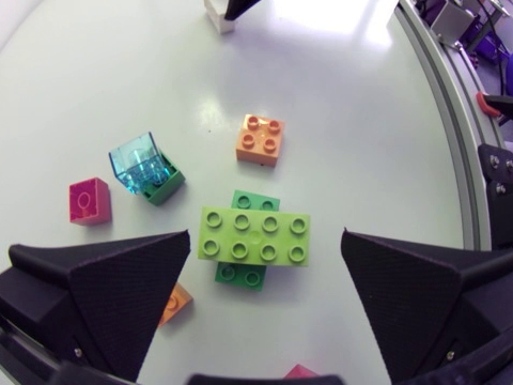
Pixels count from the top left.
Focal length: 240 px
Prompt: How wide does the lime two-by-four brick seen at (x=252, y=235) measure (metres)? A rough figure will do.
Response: 0.03 metres

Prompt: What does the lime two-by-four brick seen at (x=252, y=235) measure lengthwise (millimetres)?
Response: 62 millimetres

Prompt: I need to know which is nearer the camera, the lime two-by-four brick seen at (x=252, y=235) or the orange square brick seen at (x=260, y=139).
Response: the lime two-by-four brick

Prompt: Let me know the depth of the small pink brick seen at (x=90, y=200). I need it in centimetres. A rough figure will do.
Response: 15 centimetres

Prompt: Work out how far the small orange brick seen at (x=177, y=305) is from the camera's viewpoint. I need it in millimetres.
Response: 135 millimetres

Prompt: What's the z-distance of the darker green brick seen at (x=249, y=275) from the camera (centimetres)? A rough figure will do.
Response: 15 centimetres

